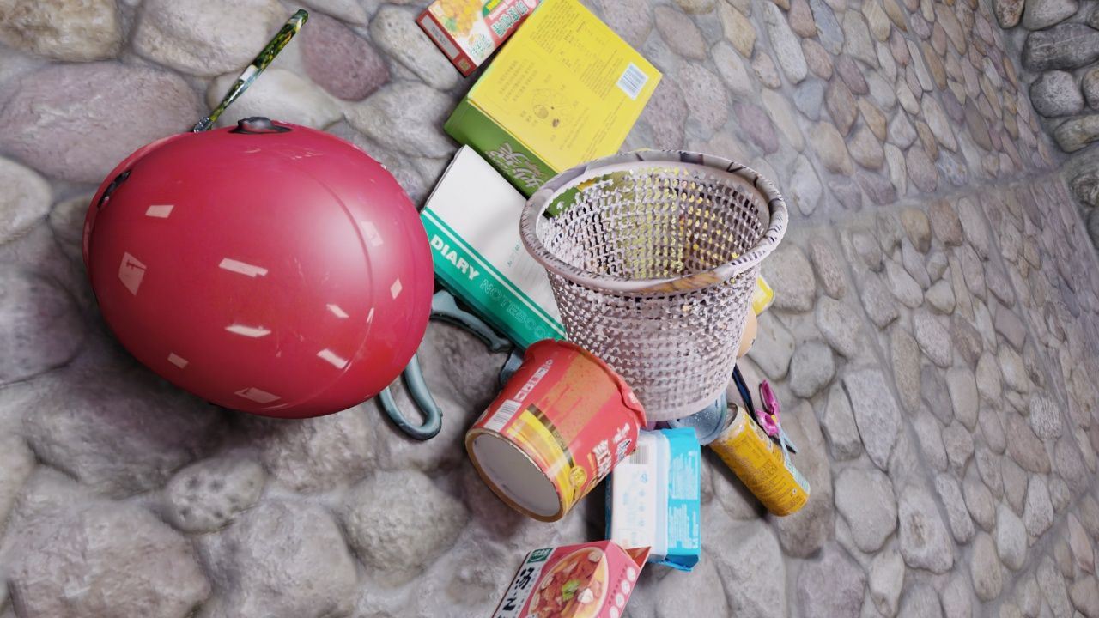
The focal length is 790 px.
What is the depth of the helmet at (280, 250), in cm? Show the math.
Edges: (85, 266), (433, 266)
Actual span across the view ~ 23.2 cm
Span in the image = 433 - 85 = 348 px
Distance = focal length * actual span / span in the image = 790 * 23.2 / 348 = 52.7 cm
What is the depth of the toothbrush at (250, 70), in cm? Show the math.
Edges: (306, 10), (198, 132)
Actual span across the view ~ 13.9 cm
Span in the image = sqrt((306 - 198)**2 + (132 - 10)**2) = 163 px
Distance = focal length * actual span / span in the image = 790 * 13.9 / 163 = 67.4 cm
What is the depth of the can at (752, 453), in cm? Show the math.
Edges: (725, 421), (805, 504)
Actual span across the view ~ 13.5 cm
Span in the image = sqrt((805 - 725)**2 + (504 - 421)**2) = 115 px
Distance = focal length * actual span / span in the image = 790 * 13.5 / 115 = 92.7 cm
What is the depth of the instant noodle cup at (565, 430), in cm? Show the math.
Edges: (605, 362), (505, 503)
Actual span across the view ~ 15.3 cm
Span in the image = sqrt((605 - 505)**2 + (503 - 362)**2) = 173 px
Distance = focal length * actual span / span in the image = 790 * 15.3 / 173 = 69.9 cm
